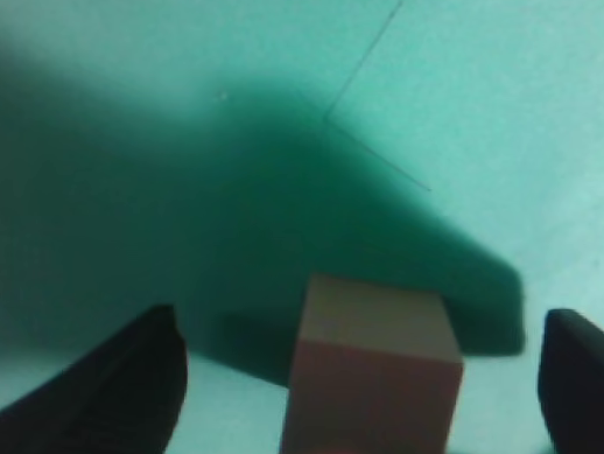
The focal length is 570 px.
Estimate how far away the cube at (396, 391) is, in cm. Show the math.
True span ≈ 2.9 cm
Edges: (290, 374), (456, 401)
Apparent span = √((456 - 290)² + (401 - 374)²) = 168 px
Distance from the camera = focal length × true span / apparent span = 570 × 2.9 / 168 = 9.8 cm
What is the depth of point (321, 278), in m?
0.13
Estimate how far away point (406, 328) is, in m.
0.11
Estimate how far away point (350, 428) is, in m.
0.10
